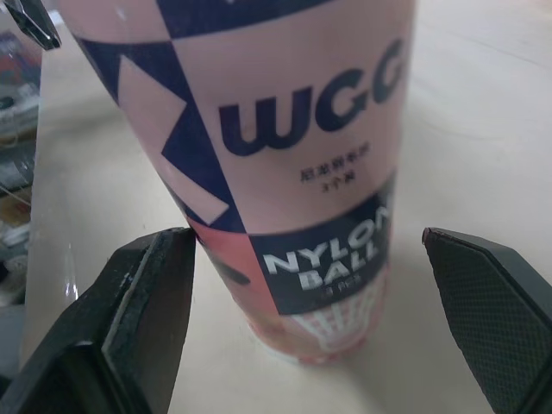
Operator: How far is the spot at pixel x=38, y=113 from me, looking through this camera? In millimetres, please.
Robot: about 314 millimetres
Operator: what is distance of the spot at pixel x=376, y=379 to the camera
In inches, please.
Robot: about 4.5 inches
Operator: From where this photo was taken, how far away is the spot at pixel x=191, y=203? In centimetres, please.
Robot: about 7.2 centimetres
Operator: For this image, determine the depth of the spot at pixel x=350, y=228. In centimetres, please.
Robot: about 7.6 centimetres
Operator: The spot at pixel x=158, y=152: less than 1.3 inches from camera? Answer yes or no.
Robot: no
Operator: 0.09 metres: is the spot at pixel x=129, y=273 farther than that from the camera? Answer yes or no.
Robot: no
